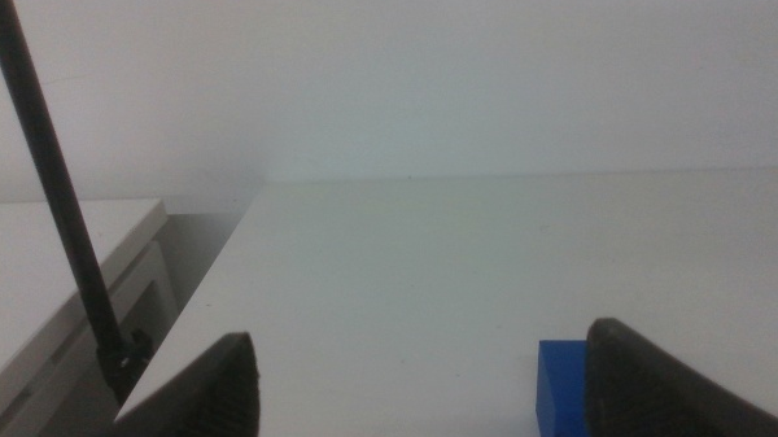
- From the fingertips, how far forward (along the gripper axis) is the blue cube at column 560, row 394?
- 12.2 centimetres
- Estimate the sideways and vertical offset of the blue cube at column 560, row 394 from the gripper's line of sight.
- Right: 6.7 centimetres; down: 10.5 centimetres
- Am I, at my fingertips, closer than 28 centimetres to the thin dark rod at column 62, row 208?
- No
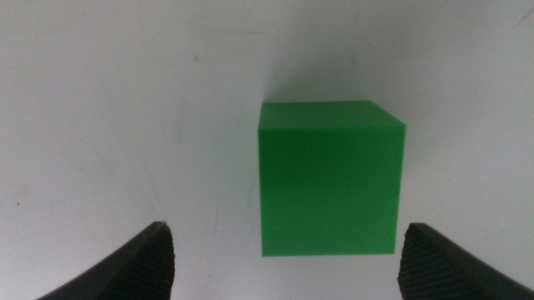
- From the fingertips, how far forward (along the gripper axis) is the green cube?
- 1.9 centimetres
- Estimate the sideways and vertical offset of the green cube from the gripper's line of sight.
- Right: 1.6 centimetres; up: 1.7 centimetres
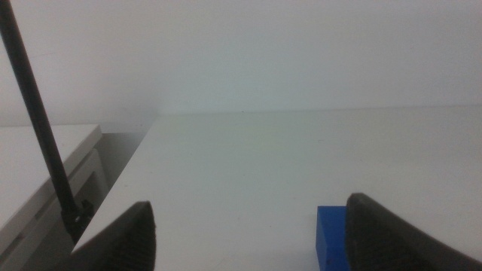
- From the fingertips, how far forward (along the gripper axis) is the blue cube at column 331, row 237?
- 12.2 centimetres
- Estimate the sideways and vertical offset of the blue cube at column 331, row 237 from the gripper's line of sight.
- Right: 6.8 centimetres; down: 10.5 centimetres
